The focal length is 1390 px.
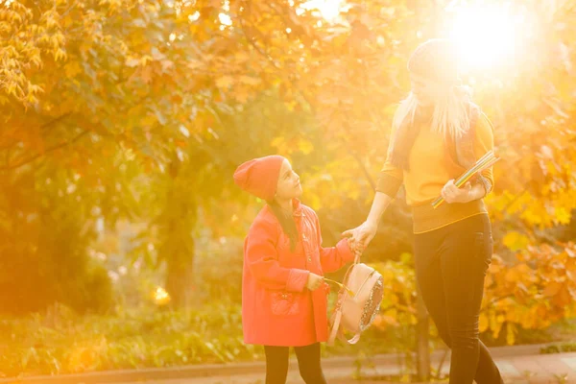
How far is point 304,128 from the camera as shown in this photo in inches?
747

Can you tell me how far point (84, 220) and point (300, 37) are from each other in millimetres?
14855

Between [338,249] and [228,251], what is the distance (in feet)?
54.5

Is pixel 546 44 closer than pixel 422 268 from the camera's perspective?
No

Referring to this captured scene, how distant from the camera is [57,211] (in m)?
23.1

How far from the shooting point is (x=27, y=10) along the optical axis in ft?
32.0

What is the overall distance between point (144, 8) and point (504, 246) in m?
5.87

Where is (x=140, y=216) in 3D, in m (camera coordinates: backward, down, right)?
(-24.39, 0.43, -2.59)

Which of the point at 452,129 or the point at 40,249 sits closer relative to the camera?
the point at 452,129

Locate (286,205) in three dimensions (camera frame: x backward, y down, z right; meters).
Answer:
(-7.31, 0.07, -0.01)

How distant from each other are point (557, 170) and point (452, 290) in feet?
12.5

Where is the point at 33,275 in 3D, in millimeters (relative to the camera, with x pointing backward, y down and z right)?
(-22312, 1337, -4104)

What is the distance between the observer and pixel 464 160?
6.48 metres

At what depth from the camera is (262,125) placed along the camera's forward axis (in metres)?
18.9

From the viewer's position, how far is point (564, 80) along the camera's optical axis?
34.8 ft

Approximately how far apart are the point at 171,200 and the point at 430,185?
15.2 meters

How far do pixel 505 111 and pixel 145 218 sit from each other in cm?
1832

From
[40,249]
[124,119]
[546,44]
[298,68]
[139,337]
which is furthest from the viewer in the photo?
[40,249]

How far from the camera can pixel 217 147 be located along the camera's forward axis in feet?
62.6

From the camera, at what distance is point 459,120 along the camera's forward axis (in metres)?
6.48

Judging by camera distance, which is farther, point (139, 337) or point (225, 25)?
point (139, 337)

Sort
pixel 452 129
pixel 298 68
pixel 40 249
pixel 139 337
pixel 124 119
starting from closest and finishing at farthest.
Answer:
pixel 452 129 → pixel 298 68 → pixel 124 119 → pixel 139 337 → pixel 40 249

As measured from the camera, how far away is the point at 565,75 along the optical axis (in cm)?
1042
